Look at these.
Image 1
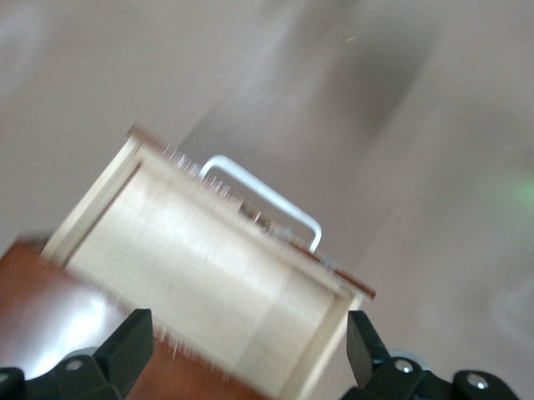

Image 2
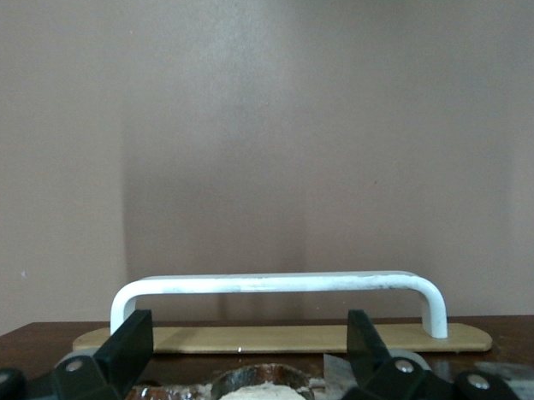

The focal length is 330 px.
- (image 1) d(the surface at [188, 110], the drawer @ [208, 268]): 27.2 cm.
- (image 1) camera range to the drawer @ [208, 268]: 40.2 cm.
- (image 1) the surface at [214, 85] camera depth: 54.9 cm.
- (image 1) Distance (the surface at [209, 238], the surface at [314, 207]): 21.9 cm.
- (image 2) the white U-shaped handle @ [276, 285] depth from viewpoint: 19.1 cm.
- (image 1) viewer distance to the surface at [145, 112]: 53.0 cm.
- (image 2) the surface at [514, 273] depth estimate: 29.6 cm.
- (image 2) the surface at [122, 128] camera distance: 31.8 cm.
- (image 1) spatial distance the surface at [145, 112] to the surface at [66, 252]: 25.4 cm.
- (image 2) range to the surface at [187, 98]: 31.2 cm.
